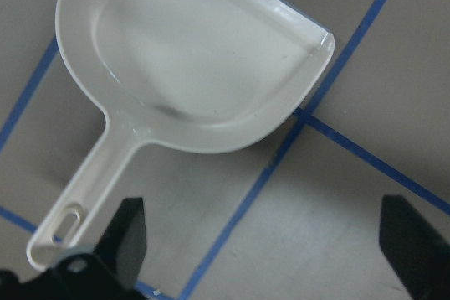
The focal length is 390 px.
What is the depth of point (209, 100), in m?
0.379
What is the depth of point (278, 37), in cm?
37.3
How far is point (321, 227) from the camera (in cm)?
41.2
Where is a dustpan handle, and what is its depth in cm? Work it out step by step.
Location: (77, 206)
Opposite edges: (37, 269), (129, 124)
Size in the image = sqrt((129 - 37)**2 + (269 - 124)**2) = 172 px
Physical size ~ 16.5 cm
Distance = focal length * physical size / size in the image = 390 * 16.5 / 172 = 37.4 cm
